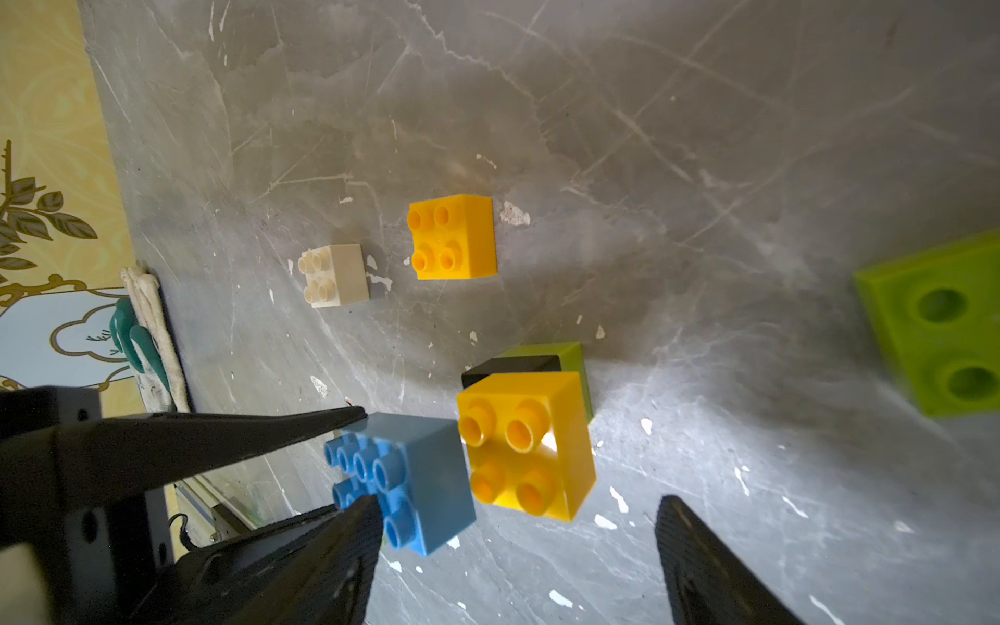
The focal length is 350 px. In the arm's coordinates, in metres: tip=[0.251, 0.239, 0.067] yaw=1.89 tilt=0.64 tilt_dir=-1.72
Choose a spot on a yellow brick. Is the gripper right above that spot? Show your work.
Yellow brick: at (525, 443)
Spot straight below the gripper: (517, 511)
Error right in the image ~ 0.002 m
Error up in the image ~ 0.020 m
Image right, in the arm's axes = (cos(yaw), sin(yaw)) = (cos(1.89), sin(1.89)) = (-0.314, 0.949)
Image up, in the arm's axes = (-sin(yaw), cos(yaw)) = (-0.949, -0.314)
Move = error right * image right + error up * image up = 0.002 * (-0.314, 0.949) + 0.020 * (-0.949, -0.314) = (-0.020, -0.004) m
Goal = tip + move = (0.251, 0.239) + (-0.020, -0.004) = (0.231, 0.235) m
Length of the move = sqrt((-0.020)**2 + (-0.004)**2) = 0.02040 m
Lined up (within 0.02 m)? 0.02040 >= 0.02, so no
